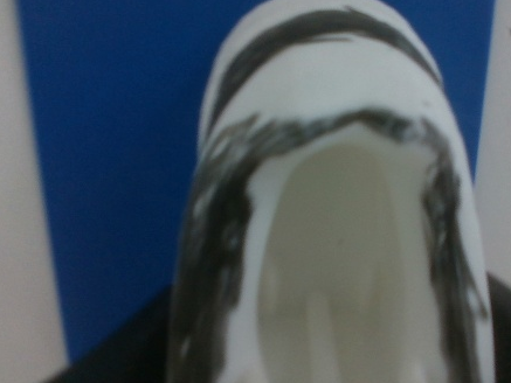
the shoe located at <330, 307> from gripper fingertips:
1.0 cm
